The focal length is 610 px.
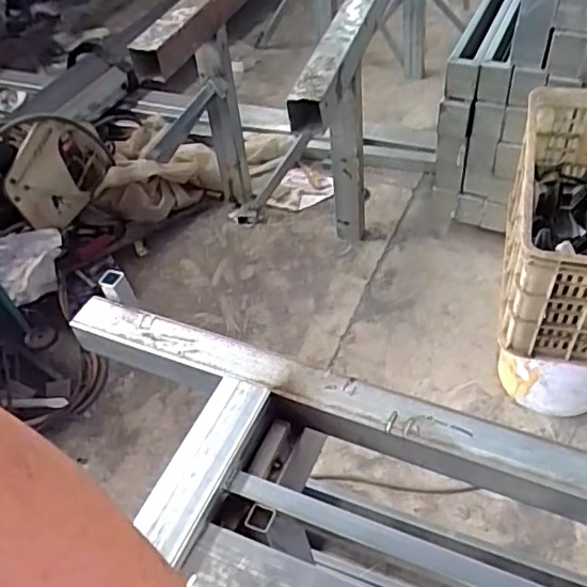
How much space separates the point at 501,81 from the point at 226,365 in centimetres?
125.3

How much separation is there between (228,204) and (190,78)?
0.641 m

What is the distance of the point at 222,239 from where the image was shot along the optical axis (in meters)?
1.994

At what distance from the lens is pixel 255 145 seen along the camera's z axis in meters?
2.296

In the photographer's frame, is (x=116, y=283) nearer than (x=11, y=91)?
Yes

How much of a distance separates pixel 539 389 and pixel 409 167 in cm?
102.0

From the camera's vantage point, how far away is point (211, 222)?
6.658 feet

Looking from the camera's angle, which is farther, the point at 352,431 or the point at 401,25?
the point at 401,25

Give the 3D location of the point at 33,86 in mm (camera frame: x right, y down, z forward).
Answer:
(-1051, -835, 2563)

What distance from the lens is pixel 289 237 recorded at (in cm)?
199.0

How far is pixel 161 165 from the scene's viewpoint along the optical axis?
2.061 meters

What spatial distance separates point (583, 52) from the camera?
4.619ft

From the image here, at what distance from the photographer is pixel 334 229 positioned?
6.620 ft

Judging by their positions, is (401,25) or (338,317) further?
(401,25)

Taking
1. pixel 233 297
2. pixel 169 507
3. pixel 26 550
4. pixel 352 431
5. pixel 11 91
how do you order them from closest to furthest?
pixel 26 550 → pixel 169 507 → pixel 352 431 → pixel 233 297 → pixel 11 91

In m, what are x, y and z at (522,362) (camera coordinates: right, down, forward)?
(0.539, 0.162, 1.393)

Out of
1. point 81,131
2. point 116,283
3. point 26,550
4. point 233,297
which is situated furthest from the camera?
point 81,131

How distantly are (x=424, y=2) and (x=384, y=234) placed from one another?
3.832 feet

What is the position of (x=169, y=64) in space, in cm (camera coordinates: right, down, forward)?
(-30.1, -55.7, 152.3)

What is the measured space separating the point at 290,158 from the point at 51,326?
899 mm

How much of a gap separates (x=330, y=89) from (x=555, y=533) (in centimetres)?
108.6

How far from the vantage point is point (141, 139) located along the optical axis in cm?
238.3

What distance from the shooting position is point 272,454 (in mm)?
571
